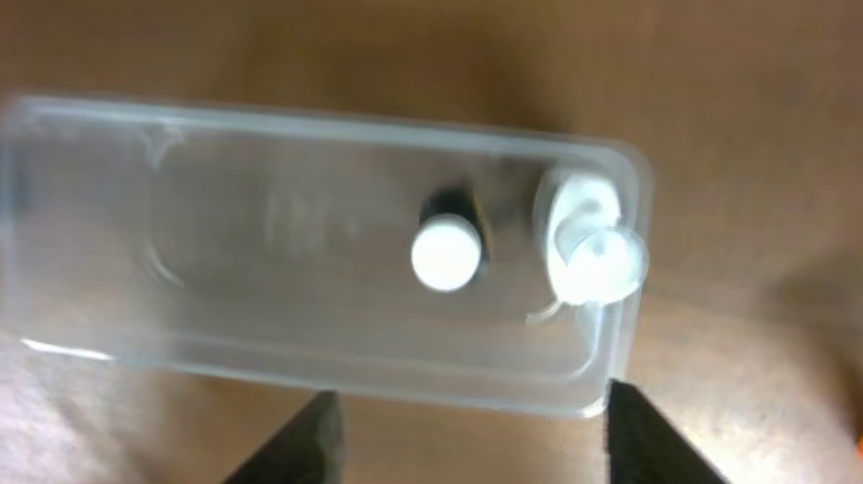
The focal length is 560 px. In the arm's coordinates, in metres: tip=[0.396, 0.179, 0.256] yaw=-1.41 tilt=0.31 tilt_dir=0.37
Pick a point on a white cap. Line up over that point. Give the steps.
White cap: pixel (447, 247)
Going straight down, the gripper lands at: (476, 255)
Gap right in the picture: about -0.013 m
Gap up in the picture: about 0.003 m
Picture right, in the arm's axes = (cos(yaw), sin(yaw)) = (cos(-1.41), sin(-1.41)) = (0.160, -0.987)
Picture up, in the arm's axes = (-sin(yaw), cos(yaw)) = (0.987, 0.160)
Move = gap right * picture right + gap up * picture up = -0.013 * (0.160, -0.987) + 0.003 * (0.987, 0.160) = (0.001, 0.013) m
New position = tip + move = (0.396, 0.179) + (0.001, 0.013) = (0.397, 0.192) m
Distance to move = sqrt(0.001^2 + 0.013^2) = 0.013 m
Lined up already (within 0.02 m)? 0.013 < 0.02, so yes
